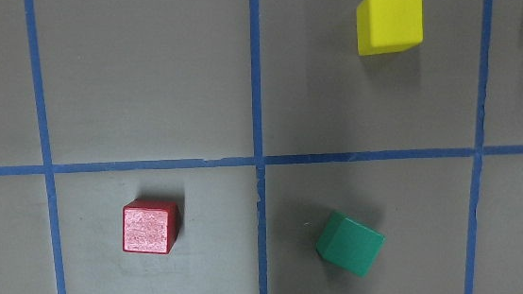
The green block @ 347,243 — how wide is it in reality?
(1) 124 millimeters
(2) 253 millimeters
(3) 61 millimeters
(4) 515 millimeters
3
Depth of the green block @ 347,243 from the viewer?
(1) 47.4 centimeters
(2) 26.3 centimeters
1
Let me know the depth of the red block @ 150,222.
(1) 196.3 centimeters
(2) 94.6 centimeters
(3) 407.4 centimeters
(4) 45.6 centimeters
4
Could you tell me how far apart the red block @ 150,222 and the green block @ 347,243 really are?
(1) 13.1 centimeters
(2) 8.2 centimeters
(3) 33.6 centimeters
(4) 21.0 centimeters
4
